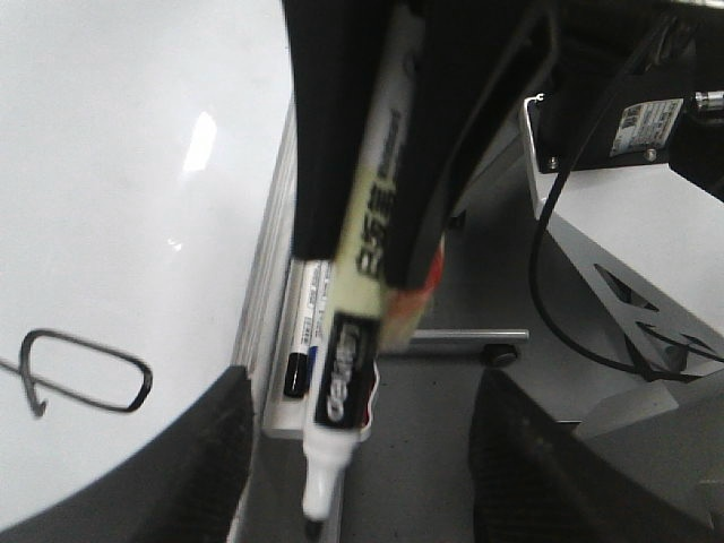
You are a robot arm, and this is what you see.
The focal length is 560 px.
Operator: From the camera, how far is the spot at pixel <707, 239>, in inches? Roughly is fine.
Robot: approximately 17 in
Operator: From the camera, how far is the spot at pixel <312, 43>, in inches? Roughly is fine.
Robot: approximately 5 in
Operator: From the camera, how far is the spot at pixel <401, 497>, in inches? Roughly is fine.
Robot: approximately 40 in
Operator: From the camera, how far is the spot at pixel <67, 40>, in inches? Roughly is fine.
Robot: approximately 11 in
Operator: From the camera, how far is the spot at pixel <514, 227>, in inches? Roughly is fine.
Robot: approximately 53 in
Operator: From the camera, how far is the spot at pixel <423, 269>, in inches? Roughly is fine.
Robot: approximately 6 in
